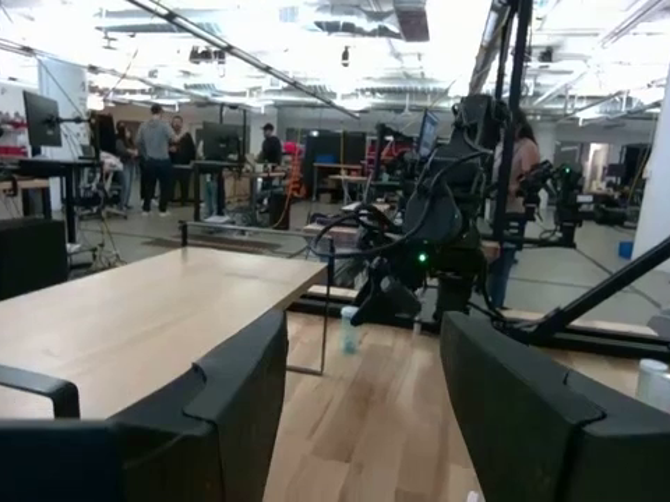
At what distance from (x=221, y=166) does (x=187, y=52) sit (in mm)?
1294

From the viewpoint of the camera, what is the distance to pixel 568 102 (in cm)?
446.6

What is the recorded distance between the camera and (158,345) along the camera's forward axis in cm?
28.6

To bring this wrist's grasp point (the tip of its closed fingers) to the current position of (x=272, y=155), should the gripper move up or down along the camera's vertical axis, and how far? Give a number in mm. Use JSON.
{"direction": "up", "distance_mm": 998}

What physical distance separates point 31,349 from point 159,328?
0.07m

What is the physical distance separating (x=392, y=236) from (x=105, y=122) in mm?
4595

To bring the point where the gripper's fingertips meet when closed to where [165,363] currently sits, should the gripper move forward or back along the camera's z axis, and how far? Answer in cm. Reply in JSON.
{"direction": "forward", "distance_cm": 15.4}

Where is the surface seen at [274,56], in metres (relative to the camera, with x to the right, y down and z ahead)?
(-0.630, -2.017, 4.686)

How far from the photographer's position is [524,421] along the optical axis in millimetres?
72

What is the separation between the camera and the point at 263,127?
471.8 cm

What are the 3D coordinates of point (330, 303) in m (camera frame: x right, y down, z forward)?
(-0.009, 0.093, 0.807)

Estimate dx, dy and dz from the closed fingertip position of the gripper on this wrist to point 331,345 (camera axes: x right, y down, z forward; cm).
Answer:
(-1.4, 11.8, 55.0)

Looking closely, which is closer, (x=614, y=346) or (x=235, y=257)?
(x=235, y=257)

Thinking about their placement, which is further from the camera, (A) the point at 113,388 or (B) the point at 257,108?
(B) the point at 257,108

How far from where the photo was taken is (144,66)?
4.68 metres

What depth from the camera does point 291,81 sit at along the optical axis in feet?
15.29

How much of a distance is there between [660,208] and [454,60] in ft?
7.58

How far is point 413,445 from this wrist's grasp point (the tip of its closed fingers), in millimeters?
374

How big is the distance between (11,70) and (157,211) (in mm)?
1891

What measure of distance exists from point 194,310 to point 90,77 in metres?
5.23

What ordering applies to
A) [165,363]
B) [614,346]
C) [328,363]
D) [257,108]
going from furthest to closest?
[257,108] → [614,346] → [328,363] → [165,363]

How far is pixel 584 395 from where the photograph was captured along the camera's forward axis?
0.218 ft

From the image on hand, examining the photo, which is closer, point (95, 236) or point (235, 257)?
point (235, 257)

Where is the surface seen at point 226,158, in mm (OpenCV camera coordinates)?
(-1110, -950, 4634)

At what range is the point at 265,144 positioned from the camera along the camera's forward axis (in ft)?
15.13

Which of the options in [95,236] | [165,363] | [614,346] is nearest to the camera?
[165,363]

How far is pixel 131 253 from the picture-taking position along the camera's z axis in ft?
12.14
